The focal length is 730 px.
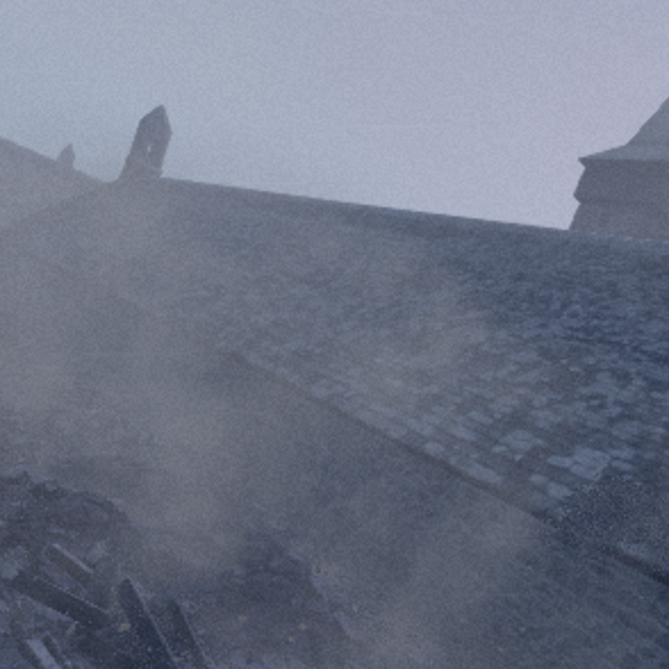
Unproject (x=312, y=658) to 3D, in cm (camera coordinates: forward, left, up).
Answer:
(853, 27, -405)

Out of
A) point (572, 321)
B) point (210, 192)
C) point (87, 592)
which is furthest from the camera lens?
point (210, 192)

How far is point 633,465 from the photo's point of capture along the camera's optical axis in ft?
38.4

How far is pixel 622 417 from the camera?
12.9 metres

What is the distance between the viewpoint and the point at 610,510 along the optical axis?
10.4 metres

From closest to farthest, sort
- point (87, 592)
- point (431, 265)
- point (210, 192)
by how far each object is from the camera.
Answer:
point (87, 592), point (431, 265), point (210, 192)

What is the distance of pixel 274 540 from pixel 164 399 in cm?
1076

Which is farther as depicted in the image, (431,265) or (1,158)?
(1,158)

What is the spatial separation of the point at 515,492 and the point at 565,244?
10446mm

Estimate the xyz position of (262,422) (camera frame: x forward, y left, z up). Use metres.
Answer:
(17.81, 1.79, -2.24)

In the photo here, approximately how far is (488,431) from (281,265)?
1301 centimetres

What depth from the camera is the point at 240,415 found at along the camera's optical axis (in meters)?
18.6

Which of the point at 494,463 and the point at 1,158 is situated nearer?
the point at 494,463

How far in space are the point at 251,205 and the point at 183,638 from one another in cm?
2676

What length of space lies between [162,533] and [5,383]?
8.40 metres

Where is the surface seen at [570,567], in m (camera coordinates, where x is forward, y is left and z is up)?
(10.80, -3.57, -3.58)

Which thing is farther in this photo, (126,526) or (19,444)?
(19,444)

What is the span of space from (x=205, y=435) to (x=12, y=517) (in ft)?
33.1

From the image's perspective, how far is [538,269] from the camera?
1936cm

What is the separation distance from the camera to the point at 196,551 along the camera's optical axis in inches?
423

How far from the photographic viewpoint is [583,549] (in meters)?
10.3

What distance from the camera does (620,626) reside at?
9964 millimetres

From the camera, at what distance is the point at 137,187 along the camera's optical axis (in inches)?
1661
